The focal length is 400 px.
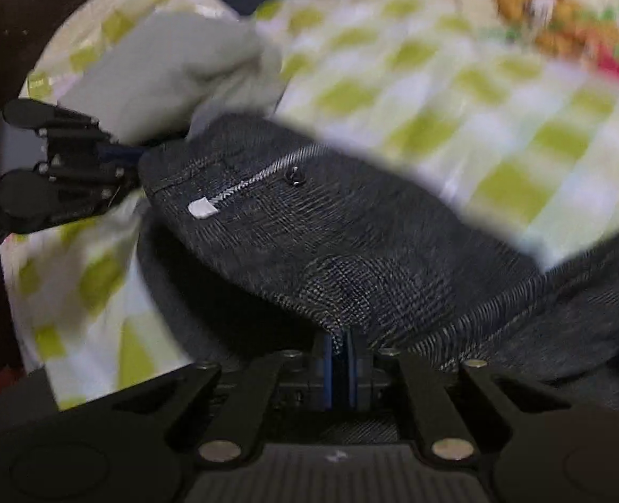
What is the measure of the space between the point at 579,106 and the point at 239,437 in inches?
19.31

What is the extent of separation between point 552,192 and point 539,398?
28.7 cm

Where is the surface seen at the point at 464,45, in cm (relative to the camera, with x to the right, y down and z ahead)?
(19.6, -26.5, 43.1)

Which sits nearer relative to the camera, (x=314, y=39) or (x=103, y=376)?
(x=103, y=376)

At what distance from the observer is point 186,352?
26.2cm

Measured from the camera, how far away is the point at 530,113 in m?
0.368

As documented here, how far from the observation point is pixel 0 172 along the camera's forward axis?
8.11 inches

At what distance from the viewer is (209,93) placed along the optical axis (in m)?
0.408

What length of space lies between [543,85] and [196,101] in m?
0.418

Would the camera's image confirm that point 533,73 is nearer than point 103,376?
No

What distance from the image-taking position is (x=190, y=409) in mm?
71

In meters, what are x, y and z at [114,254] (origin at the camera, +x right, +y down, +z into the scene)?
(-0.189, 0.004, 0.350)

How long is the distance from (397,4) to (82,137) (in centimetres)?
51.1

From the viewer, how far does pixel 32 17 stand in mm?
611

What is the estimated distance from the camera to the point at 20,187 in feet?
0.697

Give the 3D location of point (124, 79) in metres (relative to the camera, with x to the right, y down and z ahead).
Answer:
(-0.230, -0.207, 0.413)

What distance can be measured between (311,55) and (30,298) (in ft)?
1.520

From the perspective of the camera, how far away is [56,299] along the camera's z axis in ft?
1.125

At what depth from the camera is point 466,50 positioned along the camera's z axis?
424 millimetres

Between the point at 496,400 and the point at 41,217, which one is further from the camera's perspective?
the point at 41,217

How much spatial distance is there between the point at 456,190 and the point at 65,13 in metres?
0.909

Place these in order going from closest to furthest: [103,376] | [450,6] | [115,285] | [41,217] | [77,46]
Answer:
[41,217]
[103,376]
[115,285]
[450,6]
[77,46]

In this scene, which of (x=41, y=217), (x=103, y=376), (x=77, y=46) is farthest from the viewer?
(x=77, y=46)
